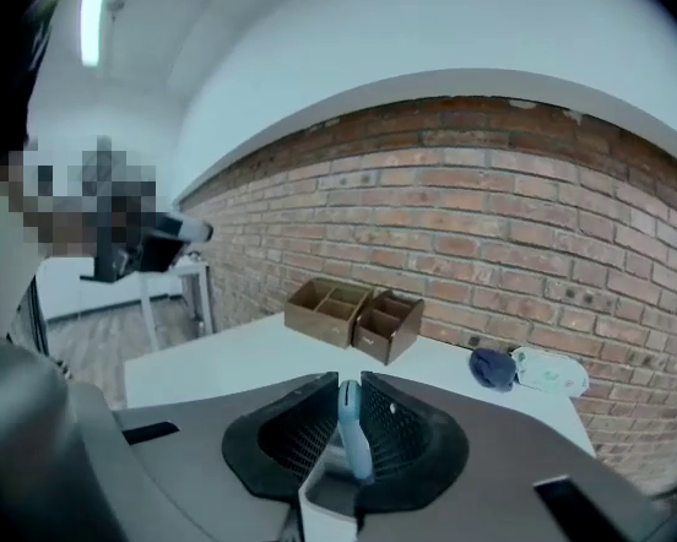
1. Could you check if point (x=340, y=174) is closer to the camera than 300 millimeters? (yes/no)
No.
2. camera to point (x=412, y=137) distance pls
Approximately 448 millimeters.
3. How far away from the viewer does point (x=240, y=211) sit?
Approximately 1010 millimeters.
4. depth from camera for point (x=422, y=290)
Approximately 473 millimeters.
5. what depth is point (x=227, y=134) at
Approximately 841 millimeters.
6. the depth at point (x=364, y=201)?
Approximately 556 millimeters.
7. Please give distance of point (x=442, y=185) from point (x=422, y=290).
Approximately 283 millimeters.
